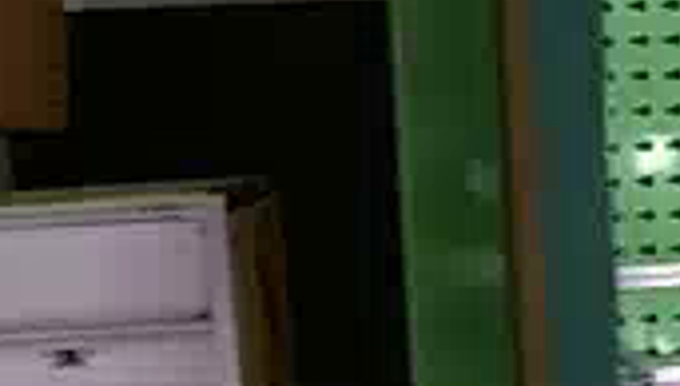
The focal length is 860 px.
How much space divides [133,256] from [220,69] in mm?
456

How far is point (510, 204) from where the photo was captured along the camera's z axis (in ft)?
1.54

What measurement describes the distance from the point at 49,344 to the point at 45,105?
1.127 ft

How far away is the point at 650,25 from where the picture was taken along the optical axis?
1.18 metres

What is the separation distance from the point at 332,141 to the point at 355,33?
15.6 centimetres

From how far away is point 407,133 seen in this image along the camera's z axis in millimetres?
474

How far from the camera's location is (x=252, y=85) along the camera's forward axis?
4.151ft

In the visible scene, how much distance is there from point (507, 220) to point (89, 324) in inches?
21.59

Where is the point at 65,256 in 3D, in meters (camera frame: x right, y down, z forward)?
(-0.262, 0.064, 0.889)

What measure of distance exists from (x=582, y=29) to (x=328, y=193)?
36.55 inches

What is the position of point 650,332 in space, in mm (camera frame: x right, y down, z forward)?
(450, 202, 1185)

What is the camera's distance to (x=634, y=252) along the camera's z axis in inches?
46.69

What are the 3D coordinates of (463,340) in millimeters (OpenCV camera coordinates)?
(70, 83, 476)

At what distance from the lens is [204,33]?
1.27 metres

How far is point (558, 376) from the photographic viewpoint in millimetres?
342

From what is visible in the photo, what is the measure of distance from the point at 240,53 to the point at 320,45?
11.3 centimetres

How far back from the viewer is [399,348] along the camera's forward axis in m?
1.25

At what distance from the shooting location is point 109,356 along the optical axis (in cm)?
89.4
